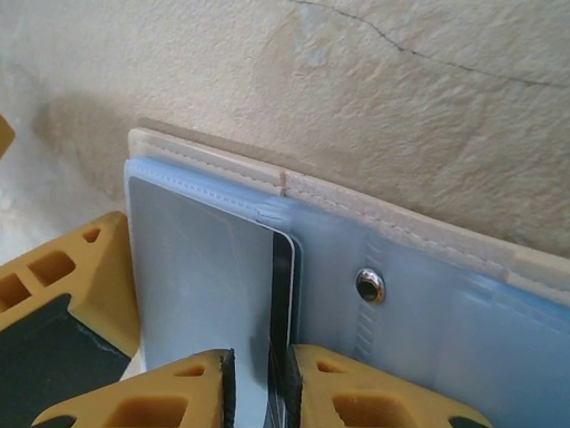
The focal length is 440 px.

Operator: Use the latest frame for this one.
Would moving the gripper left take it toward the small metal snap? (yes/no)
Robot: no
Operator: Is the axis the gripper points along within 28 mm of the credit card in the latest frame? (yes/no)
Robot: yes
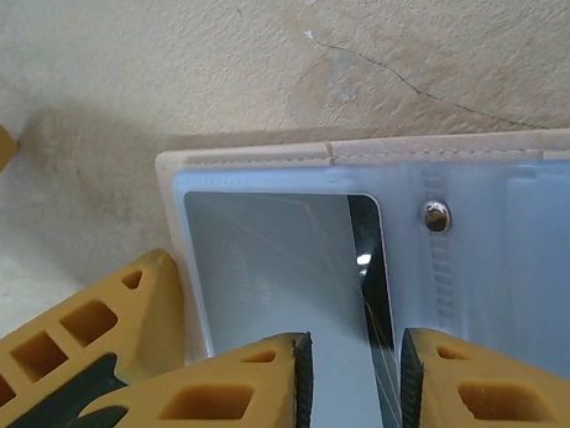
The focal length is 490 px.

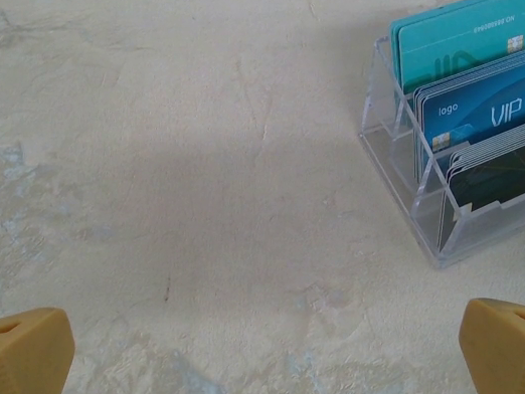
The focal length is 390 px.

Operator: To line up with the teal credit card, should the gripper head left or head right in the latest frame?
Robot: right
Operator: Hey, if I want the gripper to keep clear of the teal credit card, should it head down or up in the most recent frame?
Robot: down
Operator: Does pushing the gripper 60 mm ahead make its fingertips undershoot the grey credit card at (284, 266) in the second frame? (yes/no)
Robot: no
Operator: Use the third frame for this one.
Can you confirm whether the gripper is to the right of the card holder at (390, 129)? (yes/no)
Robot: no
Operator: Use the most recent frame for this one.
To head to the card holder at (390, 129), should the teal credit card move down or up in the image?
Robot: down
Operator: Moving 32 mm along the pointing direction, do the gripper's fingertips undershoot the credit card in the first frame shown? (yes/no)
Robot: no
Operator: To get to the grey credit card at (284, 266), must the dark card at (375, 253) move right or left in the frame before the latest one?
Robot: left
